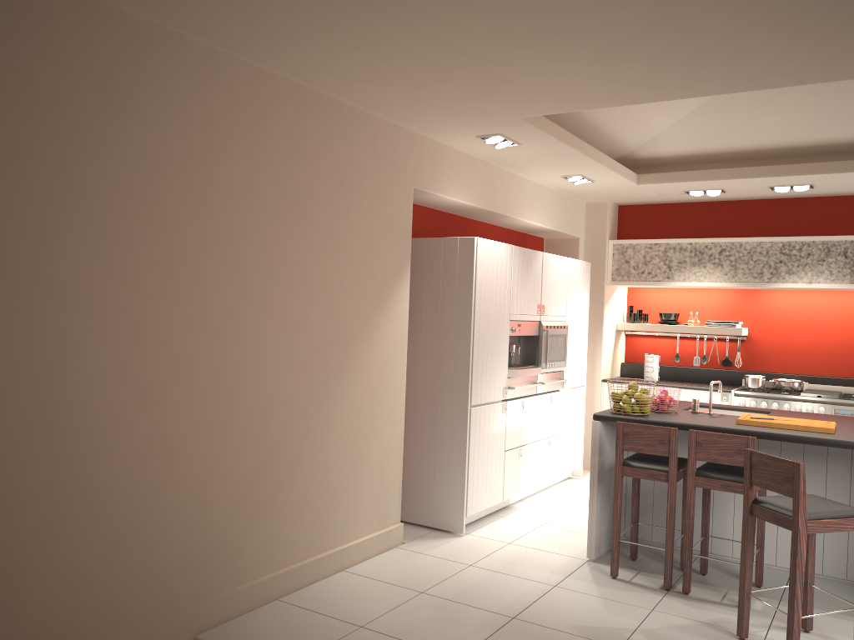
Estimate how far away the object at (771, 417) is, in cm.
490.5
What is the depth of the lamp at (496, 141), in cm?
557.9
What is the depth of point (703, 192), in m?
7.333
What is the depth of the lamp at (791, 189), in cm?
697.5
